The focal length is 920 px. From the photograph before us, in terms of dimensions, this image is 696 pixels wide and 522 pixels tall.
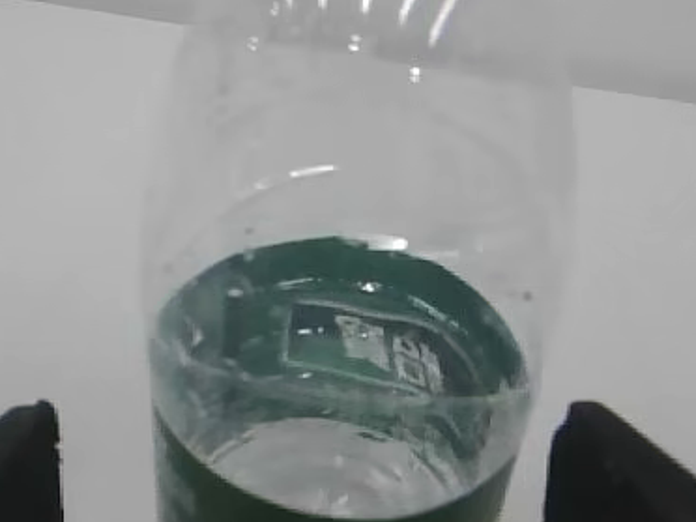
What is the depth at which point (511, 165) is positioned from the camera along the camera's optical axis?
356 millimetres

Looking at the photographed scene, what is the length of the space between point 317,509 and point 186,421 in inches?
0.86

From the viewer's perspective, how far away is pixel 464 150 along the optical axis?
1.190ft

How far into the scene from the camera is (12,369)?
25.2 cm

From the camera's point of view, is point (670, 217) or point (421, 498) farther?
point (670, 217)

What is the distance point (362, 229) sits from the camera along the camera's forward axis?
316 millimetres

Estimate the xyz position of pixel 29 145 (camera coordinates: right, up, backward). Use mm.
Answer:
(-121, 44, -343)

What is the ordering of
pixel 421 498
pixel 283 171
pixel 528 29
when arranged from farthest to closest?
pixel 528 29
pixel 283 171
pixel 421 498

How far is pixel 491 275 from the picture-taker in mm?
301

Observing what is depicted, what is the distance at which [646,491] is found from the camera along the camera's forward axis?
9.9 centimetres

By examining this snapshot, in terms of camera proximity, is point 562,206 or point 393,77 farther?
point 393,77

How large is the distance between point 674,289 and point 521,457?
0.310ft

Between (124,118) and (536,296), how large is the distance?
0.18 m

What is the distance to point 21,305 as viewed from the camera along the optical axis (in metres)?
0.27

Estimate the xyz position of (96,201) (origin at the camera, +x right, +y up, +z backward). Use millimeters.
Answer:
(-88, 21, -317)

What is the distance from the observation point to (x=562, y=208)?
0.34 meters

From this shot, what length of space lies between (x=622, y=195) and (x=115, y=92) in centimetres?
20.7

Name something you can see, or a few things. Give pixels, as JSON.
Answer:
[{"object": "Nongfu Spring water bottle", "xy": [350, 391]}]
